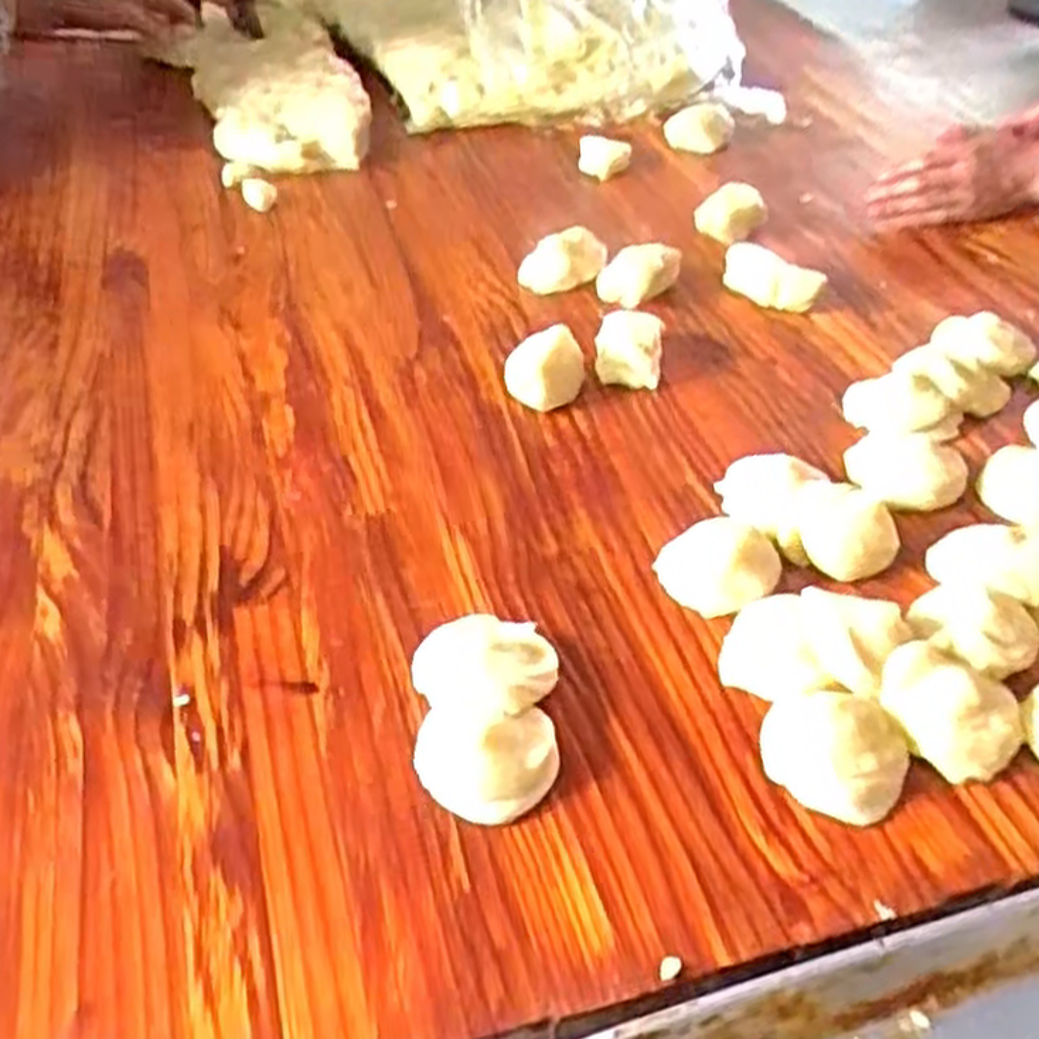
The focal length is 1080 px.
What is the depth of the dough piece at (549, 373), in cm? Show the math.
Edge pixels: (547, 328), (546, 413)
Physical size ≈ 7.2 cm
Size in pixels = √((547 − 546)² + (413 − 328)²) = 85 px
Distance = focal length × physical size ÷ size in pixels = 1080 × 7.2 ÷ 85 = 91.5 cm
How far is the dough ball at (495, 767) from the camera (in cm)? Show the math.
Edge pixels: (412, 764), (560, 764)
Physical size ≈ 8.4 cm
Size in pixels = 560 − 412 = 148 px
Distance = focal length × physical size ÷ size in pixels = 1080 × 8.4 ÷ 148 = 61.3 cm
